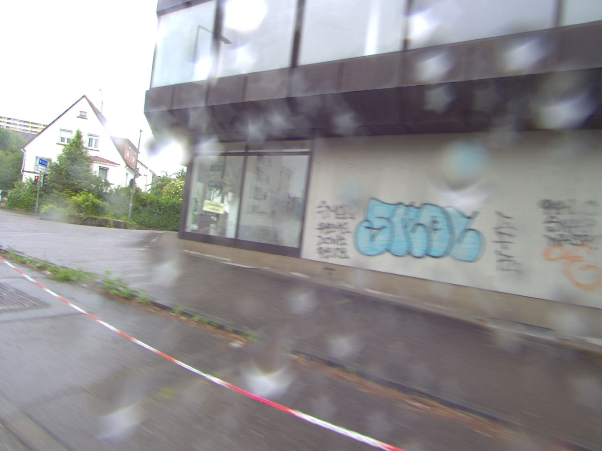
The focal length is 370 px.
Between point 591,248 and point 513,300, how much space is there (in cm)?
151

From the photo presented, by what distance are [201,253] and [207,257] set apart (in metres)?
0.35

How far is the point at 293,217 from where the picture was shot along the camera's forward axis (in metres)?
11.4

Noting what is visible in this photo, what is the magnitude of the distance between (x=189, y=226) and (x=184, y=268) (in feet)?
10.8

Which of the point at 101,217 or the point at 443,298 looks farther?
the point at 101,217

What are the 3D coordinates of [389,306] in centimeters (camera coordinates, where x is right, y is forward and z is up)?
(177, 728, -154)

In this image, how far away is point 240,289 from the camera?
710cm

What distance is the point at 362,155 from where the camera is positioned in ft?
28.1

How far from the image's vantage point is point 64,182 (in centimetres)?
3318

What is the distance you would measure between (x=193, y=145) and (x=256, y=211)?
2.89 metres

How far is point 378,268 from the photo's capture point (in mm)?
8125

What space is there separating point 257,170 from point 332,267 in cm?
382

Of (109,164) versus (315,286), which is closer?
(315,286)

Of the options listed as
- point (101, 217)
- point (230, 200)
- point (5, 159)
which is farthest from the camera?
point (5, 159)

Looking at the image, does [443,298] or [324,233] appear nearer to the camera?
[443,298]

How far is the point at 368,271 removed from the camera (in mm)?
8266

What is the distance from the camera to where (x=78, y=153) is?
3353cm

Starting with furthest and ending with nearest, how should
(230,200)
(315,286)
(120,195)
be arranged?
1. (120,195)
2. (230,200)
3. (315,286)

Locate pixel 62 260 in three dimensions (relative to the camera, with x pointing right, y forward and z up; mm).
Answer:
(-5029, 8036, -719)

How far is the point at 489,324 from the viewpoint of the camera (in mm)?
6719

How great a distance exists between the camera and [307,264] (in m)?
9.12

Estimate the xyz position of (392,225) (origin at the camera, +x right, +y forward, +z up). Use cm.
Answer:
(203, 810, 0)

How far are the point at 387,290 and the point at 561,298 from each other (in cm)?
316
